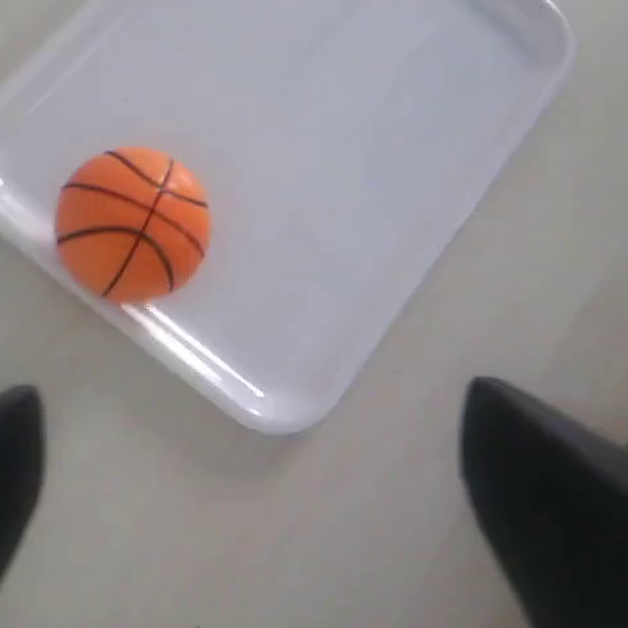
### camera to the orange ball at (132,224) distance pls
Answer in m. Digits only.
0.234

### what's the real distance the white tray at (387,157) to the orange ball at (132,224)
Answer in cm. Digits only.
13.6

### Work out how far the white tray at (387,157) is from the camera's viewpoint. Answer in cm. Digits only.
30.7

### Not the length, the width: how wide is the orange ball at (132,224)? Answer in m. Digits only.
0.058

